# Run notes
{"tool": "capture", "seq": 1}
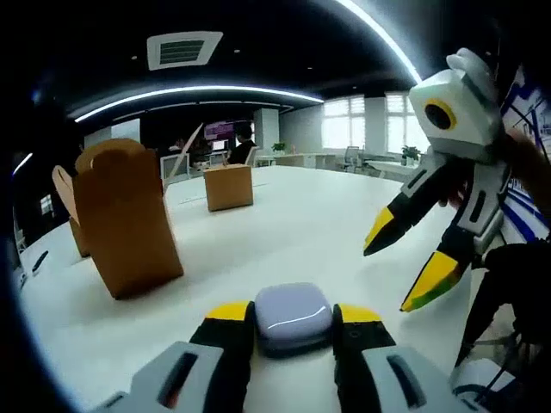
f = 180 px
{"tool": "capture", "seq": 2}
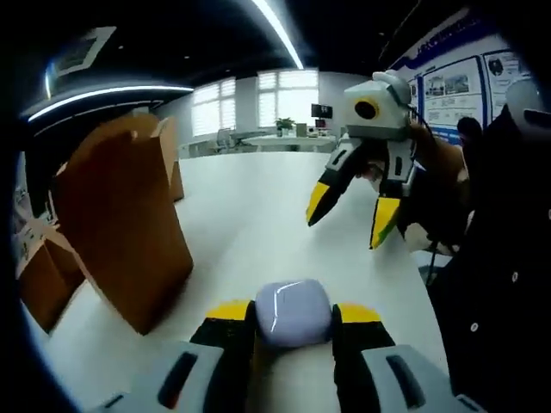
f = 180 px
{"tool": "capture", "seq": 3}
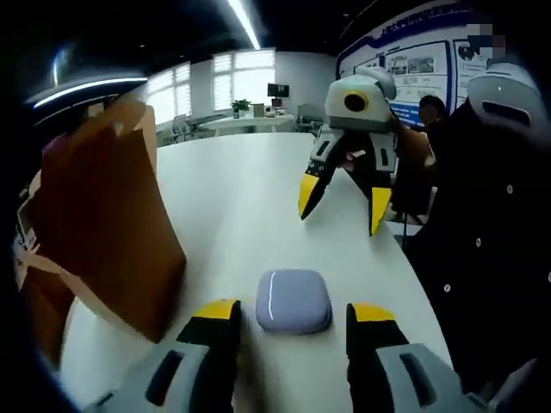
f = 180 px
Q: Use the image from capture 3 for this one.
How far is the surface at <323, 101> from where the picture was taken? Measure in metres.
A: about 3.597 m
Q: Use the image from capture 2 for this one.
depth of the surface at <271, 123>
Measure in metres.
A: about 4.071 m
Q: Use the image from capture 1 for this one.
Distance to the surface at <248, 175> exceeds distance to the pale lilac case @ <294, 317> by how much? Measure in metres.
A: about 0.262 m
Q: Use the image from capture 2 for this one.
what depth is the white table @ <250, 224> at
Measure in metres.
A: about 0.236 m
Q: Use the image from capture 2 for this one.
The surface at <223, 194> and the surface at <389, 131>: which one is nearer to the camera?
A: the surface at <389, 131>
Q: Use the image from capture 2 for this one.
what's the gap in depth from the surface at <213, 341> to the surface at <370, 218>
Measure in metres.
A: about 0.182 m
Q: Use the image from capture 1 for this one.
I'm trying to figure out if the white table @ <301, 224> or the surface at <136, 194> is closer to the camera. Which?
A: the surface at <136, 194>
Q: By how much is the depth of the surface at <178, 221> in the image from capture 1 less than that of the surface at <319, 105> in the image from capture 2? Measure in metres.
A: 3.215 m
